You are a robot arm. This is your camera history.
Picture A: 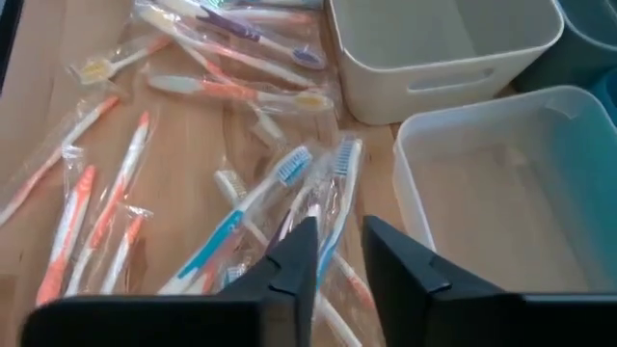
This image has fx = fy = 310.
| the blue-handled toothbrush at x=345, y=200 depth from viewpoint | 21.5 cm |
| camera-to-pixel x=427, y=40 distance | 28.6 cm |
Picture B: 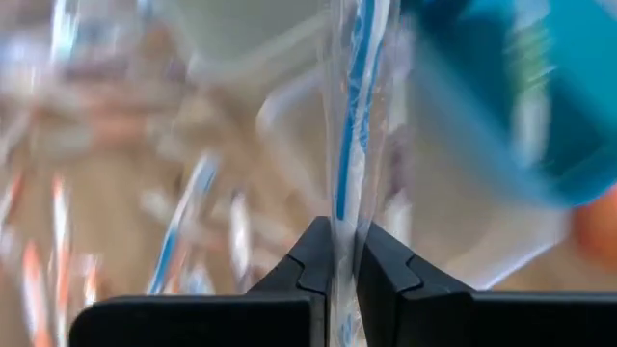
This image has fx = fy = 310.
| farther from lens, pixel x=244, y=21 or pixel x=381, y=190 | pixel x=244, y=21 |
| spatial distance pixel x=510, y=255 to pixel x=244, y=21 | 31.6 cm |
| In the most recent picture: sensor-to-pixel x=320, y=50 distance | 29.0 cm |
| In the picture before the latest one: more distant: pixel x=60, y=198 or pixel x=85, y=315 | pixel x=60, y=198 |
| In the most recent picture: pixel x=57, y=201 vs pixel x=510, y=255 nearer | pixel x=510, y=255 |
